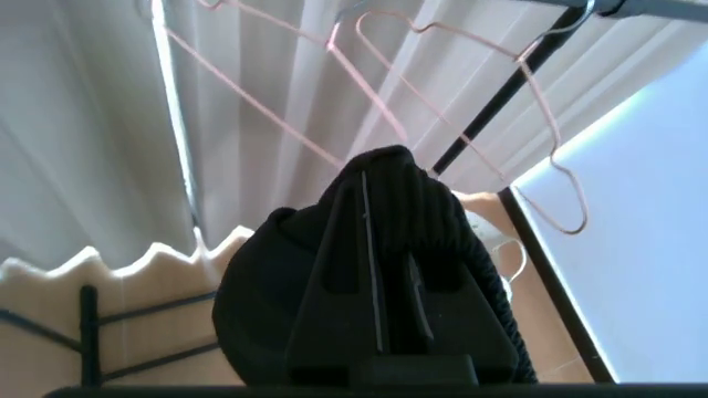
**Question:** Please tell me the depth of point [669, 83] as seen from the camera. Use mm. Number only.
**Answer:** 1141

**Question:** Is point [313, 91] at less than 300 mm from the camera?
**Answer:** No

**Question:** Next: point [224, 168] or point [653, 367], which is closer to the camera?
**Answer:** point [224, 168]

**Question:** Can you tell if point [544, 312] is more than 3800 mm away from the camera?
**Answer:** No

